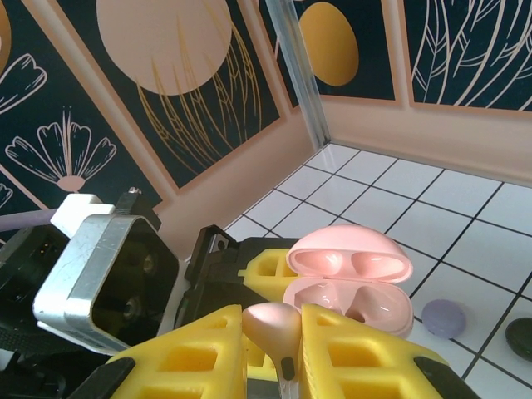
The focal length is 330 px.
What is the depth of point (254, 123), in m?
0.784
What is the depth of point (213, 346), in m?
0.070
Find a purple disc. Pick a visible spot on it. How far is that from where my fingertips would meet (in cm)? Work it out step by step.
Where the fingertips would meet: at (273, 324), depth ≈ 9.3 cm
Purple disc: at (444, 319), depth ≈ 40.3 cm
Ahead = object depth - fingertip depth = 40.3 - 9.3 = 31.0 cm
Right of the fingertips ≈ 21.9 cm
Down from the fingertips ≈ 11.0 cm
Total distance = √(ahead² + right² + down²) = √(31.0² + 21.9² + 11.0²) = 39.5 cm
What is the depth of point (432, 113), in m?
0.617
